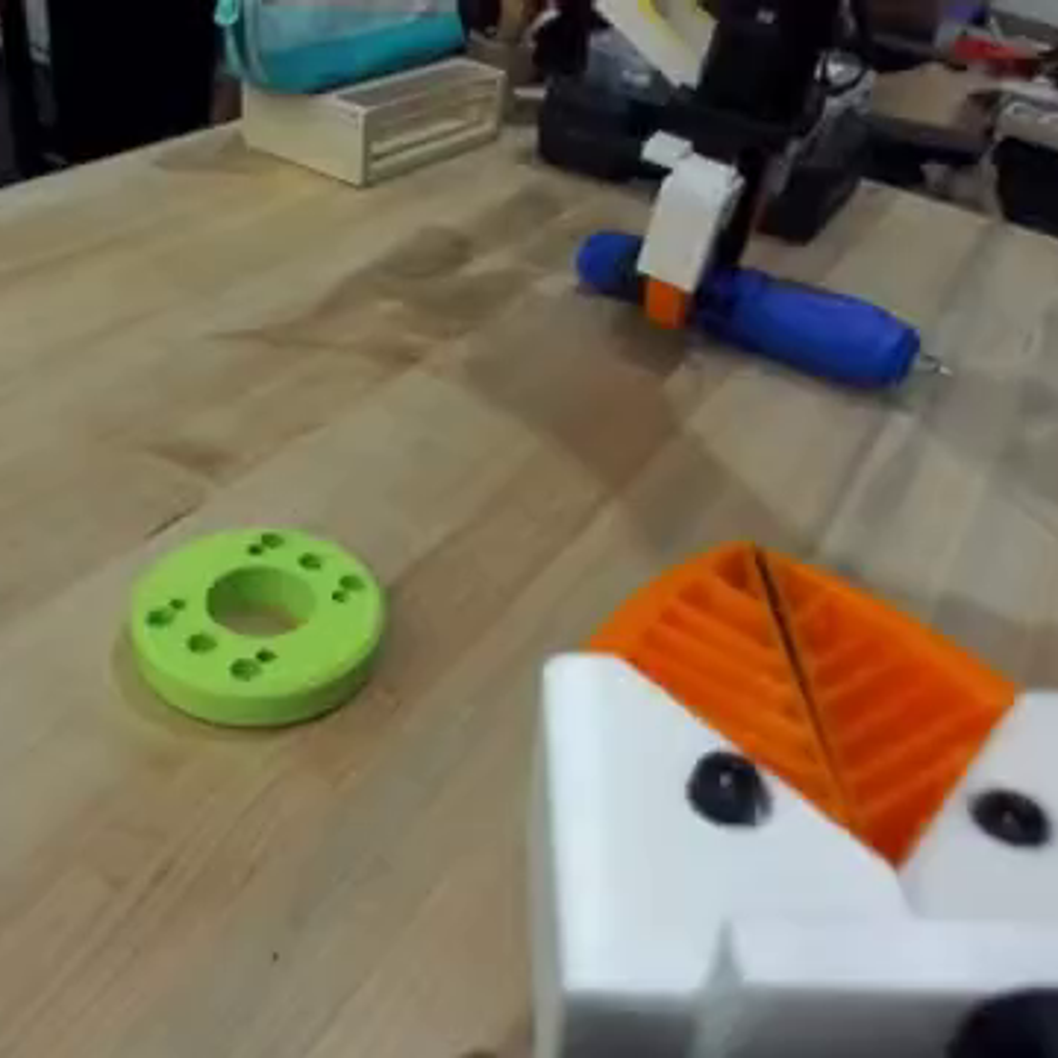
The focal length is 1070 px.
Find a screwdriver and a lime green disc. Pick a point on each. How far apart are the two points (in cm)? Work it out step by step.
Screwdriver: pixel (794, 324), depth ≈ 60.6 cm
Lime green disc: pixel (257, 603), depth ≈ 40.0 cm
Offset across the image ≈ 29.8 cm
Depth offset = 60.6 - 40.0 = 20.6 cm
Straight-line distance = √(offset across the image² + depth offset²) = √(29.8² + 20.6²) = 36.2 cm
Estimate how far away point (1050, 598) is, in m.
0.48
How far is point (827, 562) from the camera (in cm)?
48.1
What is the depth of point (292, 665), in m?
0.36
